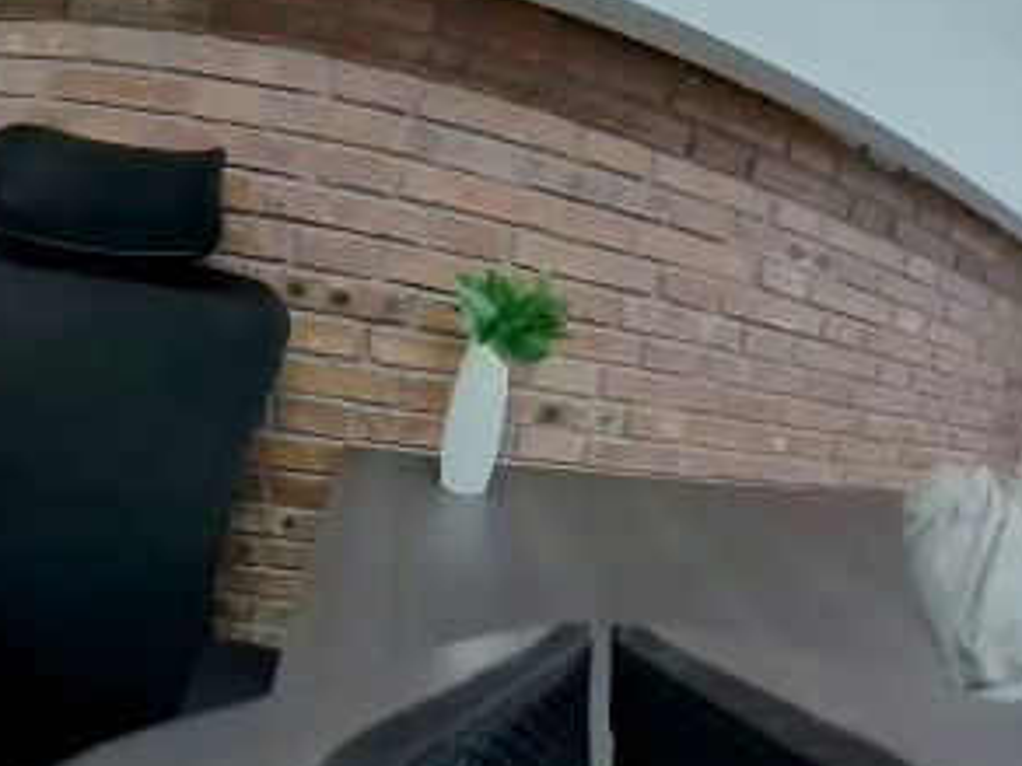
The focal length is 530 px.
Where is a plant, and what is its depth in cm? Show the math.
Position in the image: (512, 313)
Edge pixels: (462, 309), (562, 326)
Size in the image = √((562 − 462)² + (326 − 309)²) = 101 px
Physical size ≈ 12.5 cm
Depth = focal length × physical size ÷ size in the image = 530 × 12.5 ÷ 101 = 65.6 cm
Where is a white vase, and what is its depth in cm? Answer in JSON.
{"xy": [481, 383], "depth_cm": 65.8}
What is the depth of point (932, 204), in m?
1.00
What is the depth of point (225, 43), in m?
0.57
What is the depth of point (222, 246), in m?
0.64
